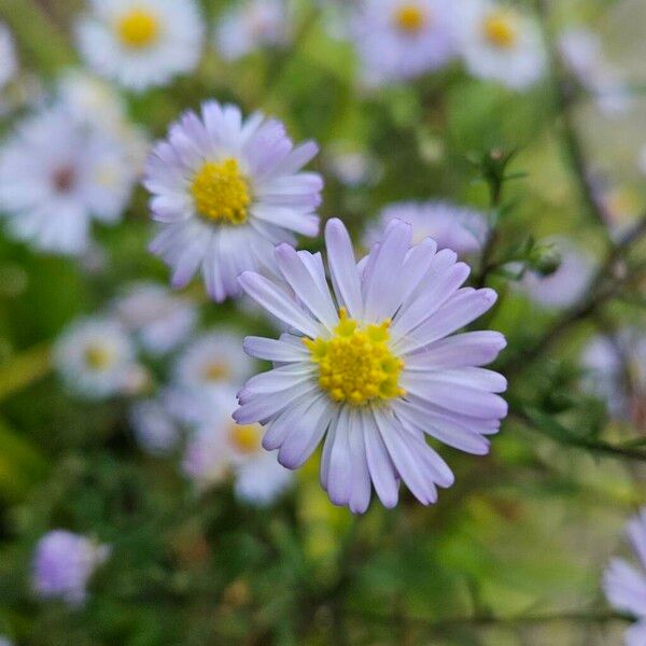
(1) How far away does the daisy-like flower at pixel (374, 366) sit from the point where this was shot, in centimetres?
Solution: About 11.4 centimetres.
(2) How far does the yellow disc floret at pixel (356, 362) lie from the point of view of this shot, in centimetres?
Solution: 11.3 centimetres, roughly.
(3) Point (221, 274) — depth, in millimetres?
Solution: Approximately 120 millimetres.
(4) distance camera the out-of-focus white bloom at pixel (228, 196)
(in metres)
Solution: Its depth is about 0.123 metres.
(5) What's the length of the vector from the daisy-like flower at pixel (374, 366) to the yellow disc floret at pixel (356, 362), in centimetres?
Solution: About 0.2 centimetres.
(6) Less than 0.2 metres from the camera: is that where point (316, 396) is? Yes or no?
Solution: yes
